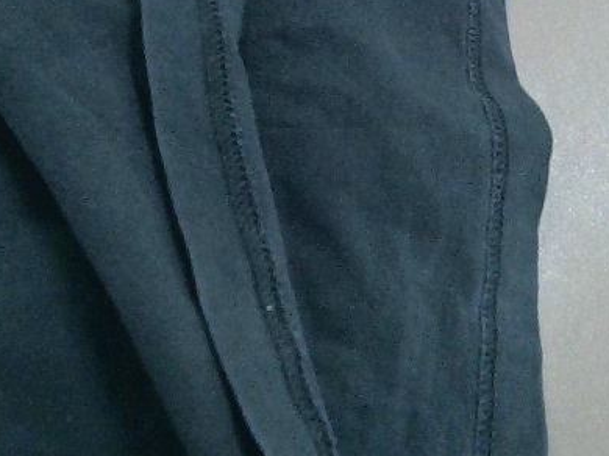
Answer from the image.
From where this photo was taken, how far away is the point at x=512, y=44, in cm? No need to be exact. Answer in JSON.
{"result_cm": 24}
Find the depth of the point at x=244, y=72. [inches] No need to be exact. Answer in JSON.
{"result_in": 8}
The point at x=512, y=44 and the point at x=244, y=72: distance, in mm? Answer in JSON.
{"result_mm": 97}
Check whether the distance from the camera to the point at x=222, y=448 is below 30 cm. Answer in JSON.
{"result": true}
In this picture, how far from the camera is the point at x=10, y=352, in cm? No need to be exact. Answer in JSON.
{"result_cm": 16}
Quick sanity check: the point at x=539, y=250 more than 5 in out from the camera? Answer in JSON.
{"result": true}
